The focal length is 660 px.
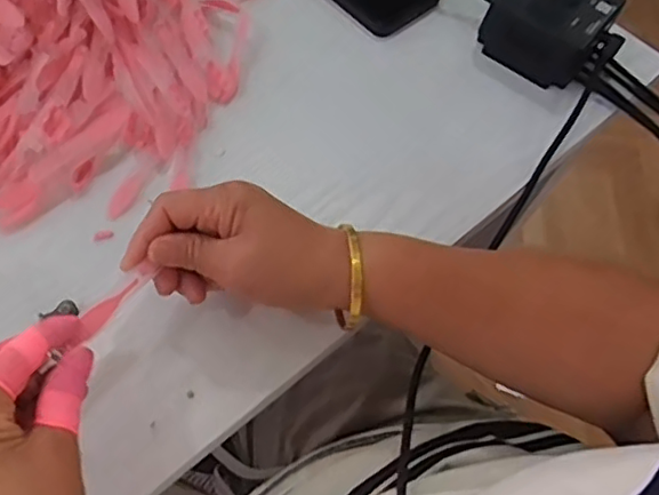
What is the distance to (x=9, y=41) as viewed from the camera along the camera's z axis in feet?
1.413

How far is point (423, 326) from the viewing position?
38.4 cm

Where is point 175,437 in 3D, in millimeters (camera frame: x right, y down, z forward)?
(-88, 107, 377)

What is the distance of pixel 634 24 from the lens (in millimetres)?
1749

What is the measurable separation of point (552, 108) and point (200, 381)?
331mm

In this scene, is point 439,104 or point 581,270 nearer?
point 581,270

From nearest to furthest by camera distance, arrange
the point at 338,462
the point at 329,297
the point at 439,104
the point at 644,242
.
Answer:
the point at 329,297, the point at 338,462, the point at 439,104, the point at 644,242

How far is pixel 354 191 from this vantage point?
463 millimetres

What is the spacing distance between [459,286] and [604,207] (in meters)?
1.266

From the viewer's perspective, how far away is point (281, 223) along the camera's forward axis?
0.354m

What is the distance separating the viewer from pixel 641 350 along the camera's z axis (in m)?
0.374

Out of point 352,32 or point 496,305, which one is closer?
point 496,305

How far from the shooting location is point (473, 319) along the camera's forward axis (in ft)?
1.236

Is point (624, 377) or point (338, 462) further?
point (338, 462)

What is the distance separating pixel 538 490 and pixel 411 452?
0.114m

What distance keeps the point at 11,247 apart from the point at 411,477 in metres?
0.283

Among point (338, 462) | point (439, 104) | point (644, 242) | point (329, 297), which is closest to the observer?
point (329, 297)

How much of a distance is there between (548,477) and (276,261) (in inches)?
6.22

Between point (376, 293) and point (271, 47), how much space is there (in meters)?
0.238

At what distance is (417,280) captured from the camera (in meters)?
0.374

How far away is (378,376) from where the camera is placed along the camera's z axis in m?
0.552

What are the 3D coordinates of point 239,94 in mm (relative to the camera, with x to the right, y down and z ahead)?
(-69, -117, 490)

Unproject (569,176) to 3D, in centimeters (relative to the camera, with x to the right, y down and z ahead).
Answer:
(51.9, -15.9, 150.4)
